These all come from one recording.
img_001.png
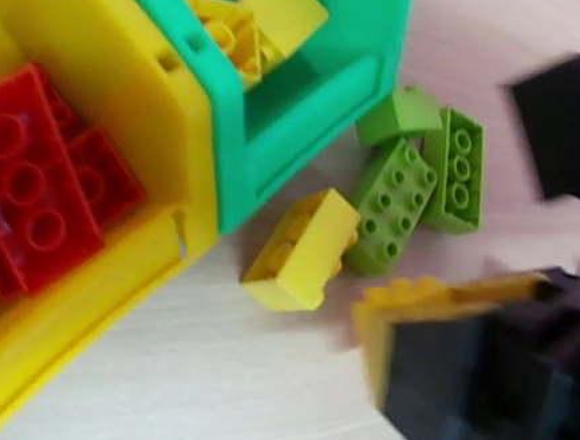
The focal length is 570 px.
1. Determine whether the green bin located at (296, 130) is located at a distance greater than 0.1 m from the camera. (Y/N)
Y
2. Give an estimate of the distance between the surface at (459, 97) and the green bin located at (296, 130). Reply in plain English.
Looks like 0.172 m.
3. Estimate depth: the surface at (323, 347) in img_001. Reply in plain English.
0.258 m from the camera.
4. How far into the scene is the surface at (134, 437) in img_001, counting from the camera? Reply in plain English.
That's 0.205 m.
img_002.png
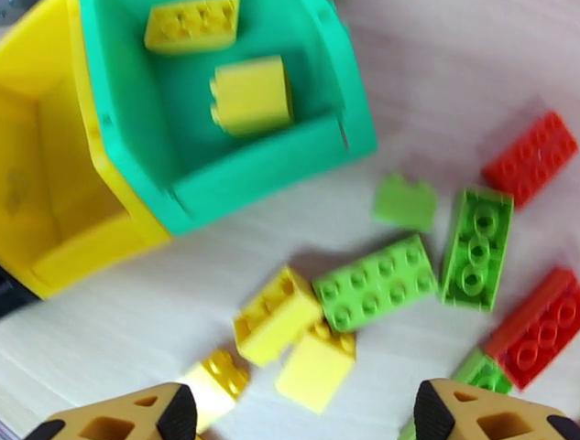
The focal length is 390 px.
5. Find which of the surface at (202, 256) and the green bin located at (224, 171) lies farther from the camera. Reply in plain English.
The surface at (202, 256), by depth.
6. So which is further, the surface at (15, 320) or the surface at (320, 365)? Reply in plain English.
The surface at (15, 320) is deeper.
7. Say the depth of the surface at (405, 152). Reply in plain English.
Approximately 0.219 m.
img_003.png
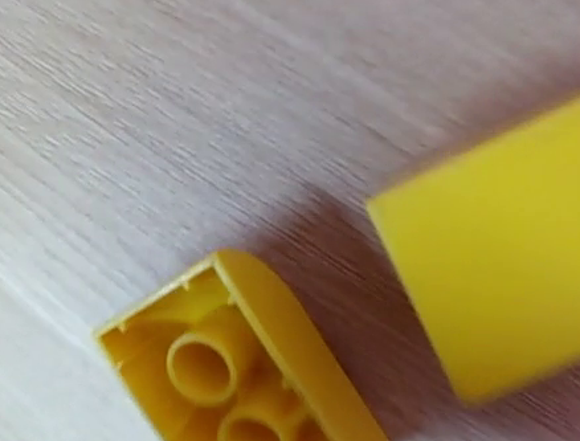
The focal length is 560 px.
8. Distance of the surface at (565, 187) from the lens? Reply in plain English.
0.063 m, roughly.
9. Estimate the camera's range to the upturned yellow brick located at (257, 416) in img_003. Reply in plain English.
About 0.091 m from the camera.
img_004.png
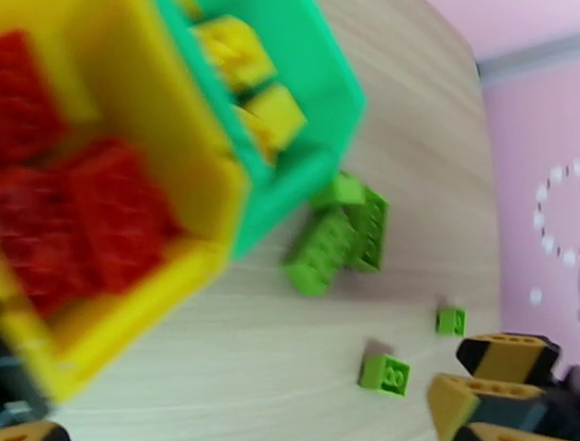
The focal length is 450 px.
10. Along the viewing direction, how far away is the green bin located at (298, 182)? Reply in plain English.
Its depth is about 0.278 m.
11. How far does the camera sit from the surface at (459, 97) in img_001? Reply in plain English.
Somewhere near 0.342 m.
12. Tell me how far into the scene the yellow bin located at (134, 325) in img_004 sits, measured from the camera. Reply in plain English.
Maybe 0.195 m.
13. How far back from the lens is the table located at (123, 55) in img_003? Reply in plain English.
Around 0.109 m.
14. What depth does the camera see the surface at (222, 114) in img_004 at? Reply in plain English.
Approximately 0.195 m.
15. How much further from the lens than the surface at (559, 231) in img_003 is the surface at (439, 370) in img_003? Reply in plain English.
Roughly 0.040 m farther from the camera.
